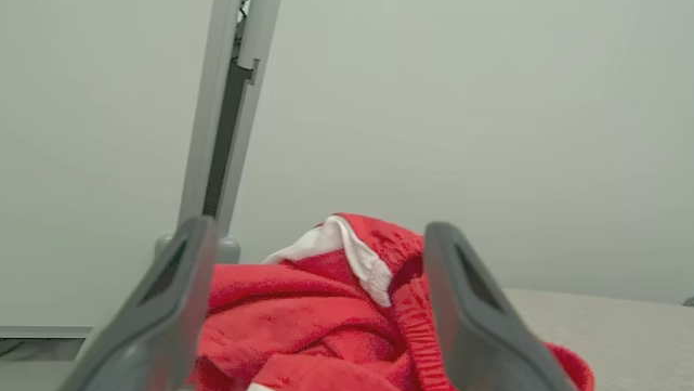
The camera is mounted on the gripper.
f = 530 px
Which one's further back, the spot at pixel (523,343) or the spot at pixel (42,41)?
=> The spot at pixel (42,41)
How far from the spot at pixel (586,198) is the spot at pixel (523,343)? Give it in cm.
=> 96.7 cm
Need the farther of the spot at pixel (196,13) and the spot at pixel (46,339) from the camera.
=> The spot at pixel (46,339)
